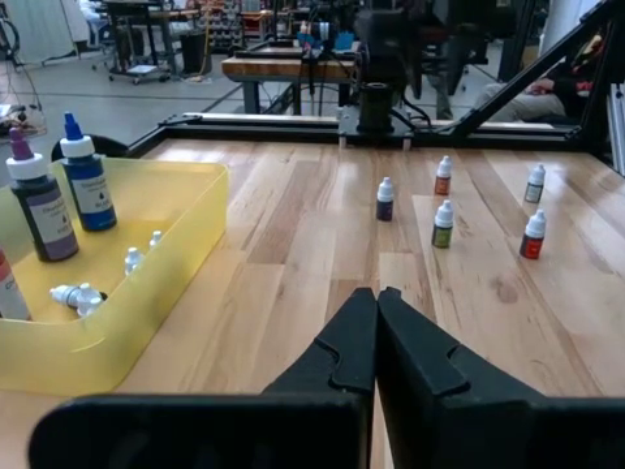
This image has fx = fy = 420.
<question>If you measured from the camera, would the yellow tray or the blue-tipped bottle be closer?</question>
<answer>That's the yellow tray.</answer>
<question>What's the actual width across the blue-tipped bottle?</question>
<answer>3.6 centimetres wide.</answer>
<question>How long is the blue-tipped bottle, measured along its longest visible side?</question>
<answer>Somewhere around 12.1 centimetres.</answer>
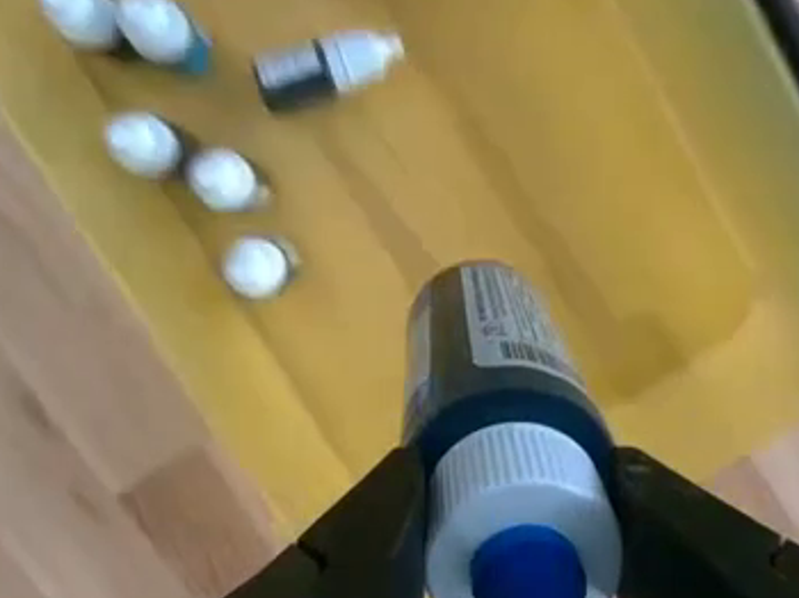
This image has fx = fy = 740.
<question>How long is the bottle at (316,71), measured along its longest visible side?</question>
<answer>Somewhere around 5.0 centimetres.</answer>
